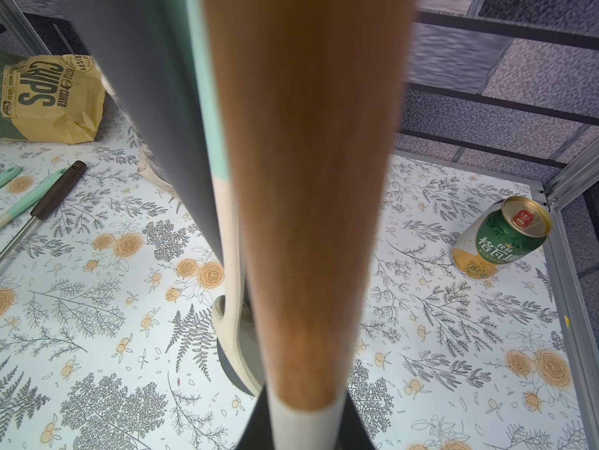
* **the spot at pixel (x=31, y=97) distance to camera:** 47.4 centimeters
* **sensor-to-spot at pixel (x=425, y=339) distance:** 33.5 centimeters
* **the spot at pixel (x=480, y=134) to the spot at pixel (x=14, y=349) straight line:** 79.5 centimeters
* **extra camera distance the spot at pixel (x=480, y=134) compared to the spot at pixel (x=515, y=47):** 10.8 centimeters
* **the spot at pixel (x=6, y=59) to the spot at pixel (x=14, y=349) depth separation:** 16.4 centimeters
* **the spot at pixel (x=466, y=32) distance from lens:** 38.1 centimeters
